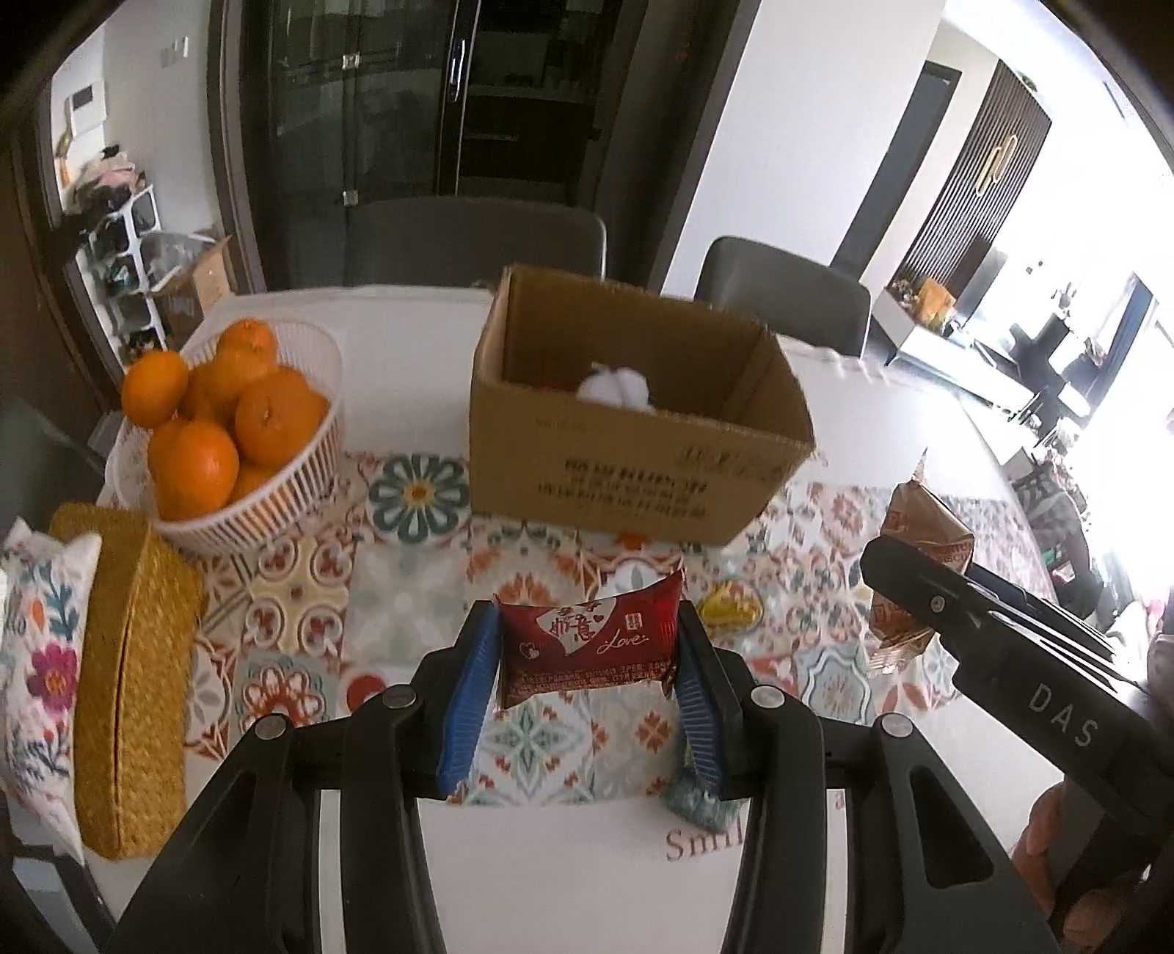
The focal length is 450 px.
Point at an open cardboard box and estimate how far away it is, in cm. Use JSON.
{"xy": [632, 485], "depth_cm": 32.3}
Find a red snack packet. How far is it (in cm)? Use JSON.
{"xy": [588, 643], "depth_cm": 10.7}
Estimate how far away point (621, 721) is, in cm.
30.3
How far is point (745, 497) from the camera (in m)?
0.328
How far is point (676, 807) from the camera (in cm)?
25.0
